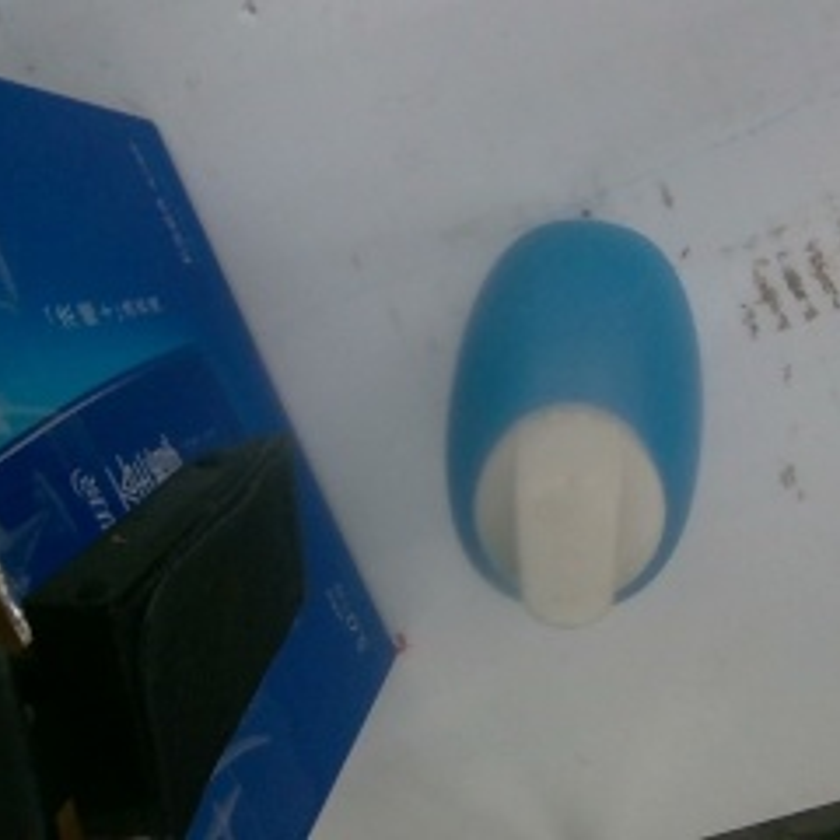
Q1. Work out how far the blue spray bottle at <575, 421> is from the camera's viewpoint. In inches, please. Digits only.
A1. 5.1

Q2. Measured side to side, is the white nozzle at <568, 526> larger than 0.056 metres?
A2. no

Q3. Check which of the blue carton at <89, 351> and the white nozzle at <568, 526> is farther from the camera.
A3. blue carton

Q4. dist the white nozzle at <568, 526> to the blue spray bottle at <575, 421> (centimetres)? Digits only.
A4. 1.9

